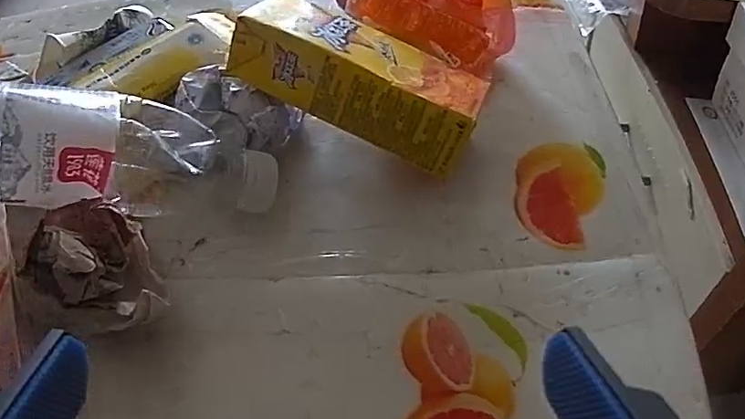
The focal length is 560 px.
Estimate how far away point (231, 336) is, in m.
0.244
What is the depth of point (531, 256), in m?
0.250
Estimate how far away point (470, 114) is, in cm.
25.2
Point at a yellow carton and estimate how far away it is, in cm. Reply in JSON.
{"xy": [328, 65], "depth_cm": 26.5}
